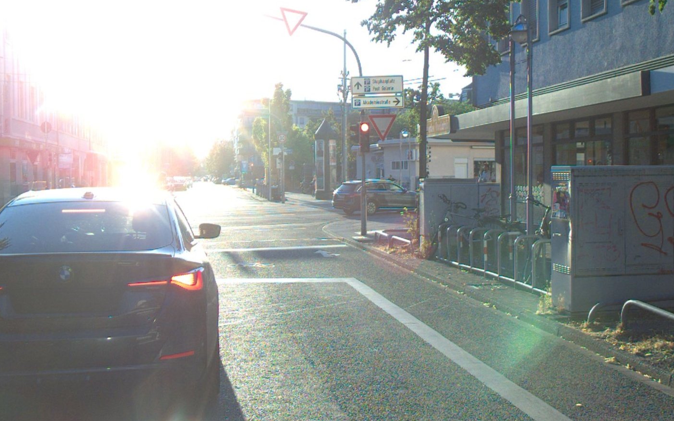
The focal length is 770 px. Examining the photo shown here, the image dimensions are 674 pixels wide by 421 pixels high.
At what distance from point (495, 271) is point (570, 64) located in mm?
9031

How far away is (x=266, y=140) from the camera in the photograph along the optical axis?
58.6 metres

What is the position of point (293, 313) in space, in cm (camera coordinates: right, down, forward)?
(-51, 115, 914)

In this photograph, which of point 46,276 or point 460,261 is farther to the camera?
point 460,261

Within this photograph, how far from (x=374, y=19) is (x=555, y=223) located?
8758mm

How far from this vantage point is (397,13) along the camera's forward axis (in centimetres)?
1577

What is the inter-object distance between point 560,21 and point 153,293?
58.1ft

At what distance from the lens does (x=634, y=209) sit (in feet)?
29.4

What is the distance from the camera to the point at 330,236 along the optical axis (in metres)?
22.5

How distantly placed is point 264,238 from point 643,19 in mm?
10977

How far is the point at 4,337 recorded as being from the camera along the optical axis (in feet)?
14.5

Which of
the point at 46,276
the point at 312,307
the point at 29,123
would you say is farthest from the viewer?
the point at 29,123

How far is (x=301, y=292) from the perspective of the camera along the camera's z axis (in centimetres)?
1095

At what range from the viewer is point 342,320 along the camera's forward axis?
879cm

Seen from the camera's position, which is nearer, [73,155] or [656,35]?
[656,35]

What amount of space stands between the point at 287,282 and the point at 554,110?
7547mm

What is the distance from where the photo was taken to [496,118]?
1965 centimetres

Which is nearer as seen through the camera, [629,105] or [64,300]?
[64,300]

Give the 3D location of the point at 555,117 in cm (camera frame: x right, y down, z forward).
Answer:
(525, -214, 1857)

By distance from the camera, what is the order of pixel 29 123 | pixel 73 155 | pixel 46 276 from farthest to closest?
pixel 73 155 > pixel 29 123 > pixel 46 276

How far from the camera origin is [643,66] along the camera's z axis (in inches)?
632

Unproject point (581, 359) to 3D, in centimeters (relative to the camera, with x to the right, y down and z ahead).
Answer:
(218, 127, 696)

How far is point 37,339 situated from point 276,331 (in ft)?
12.3
